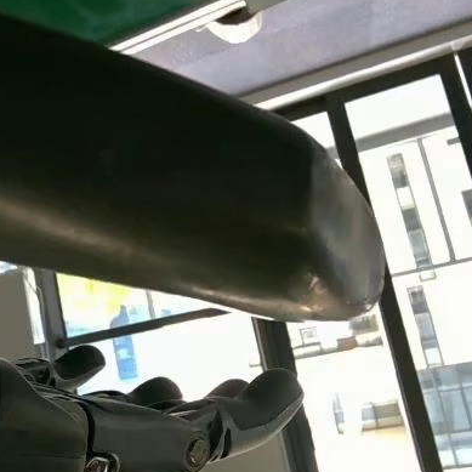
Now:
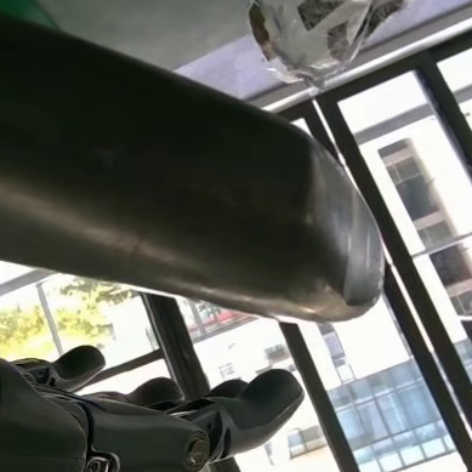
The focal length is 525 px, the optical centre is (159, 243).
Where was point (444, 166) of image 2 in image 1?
out of view
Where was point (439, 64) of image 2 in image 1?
out of view
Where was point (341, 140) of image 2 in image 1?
out of view
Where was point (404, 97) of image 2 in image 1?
out of view
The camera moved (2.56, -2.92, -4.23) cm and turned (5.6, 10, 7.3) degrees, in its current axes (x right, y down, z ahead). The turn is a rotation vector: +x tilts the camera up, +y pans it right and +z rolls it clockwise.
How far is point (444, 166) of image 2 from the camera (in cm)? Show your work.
Same point in image 1: out of view, so can't triangulate
Depth by eye ≈ 361.9 cm
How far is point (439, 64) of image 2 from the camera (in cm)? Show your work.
Same point in image 1: out of view, so can't triangulate
Depth by eye ≈ 358.1 cm
